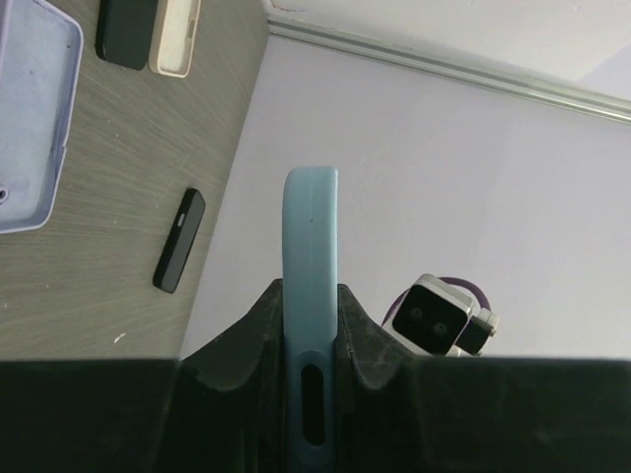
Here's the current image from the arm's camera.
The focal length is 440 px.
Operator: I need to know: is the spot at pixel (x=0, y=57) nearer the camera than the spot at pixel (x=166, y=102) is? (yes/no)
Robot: Yes.
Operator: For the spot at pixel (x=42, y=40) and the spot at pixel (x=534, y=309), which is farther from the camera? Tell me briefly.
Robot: That would be the spot at pixel (x=534, y=309).
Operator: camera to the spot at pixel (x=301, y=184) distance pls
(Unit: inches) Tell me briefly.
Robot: 4 in or so.
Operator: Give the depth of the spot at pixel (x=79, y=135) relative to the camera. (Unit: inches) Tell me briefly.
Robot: 14 in, roughly.
